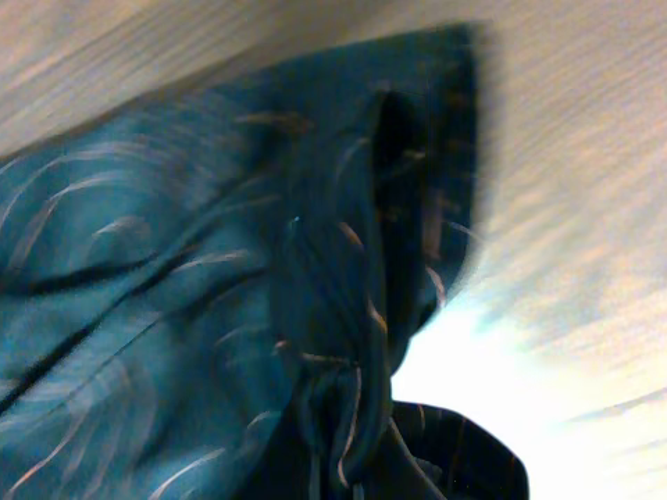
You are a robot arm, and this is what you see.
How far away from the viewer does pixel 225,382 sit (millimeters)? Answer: 180 millimeters.
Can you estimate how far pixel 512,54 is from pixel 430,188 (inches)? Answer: 2.1 inches.
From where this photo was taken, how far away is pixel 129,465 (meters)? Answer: 0.193 meters.
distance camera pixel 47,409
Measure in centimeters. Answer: 18.3 centimeters.
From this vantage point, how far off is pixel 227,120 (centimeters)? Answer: 15.5 centimeters.
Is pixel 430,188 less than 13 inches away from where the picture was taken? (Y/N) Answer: Y.
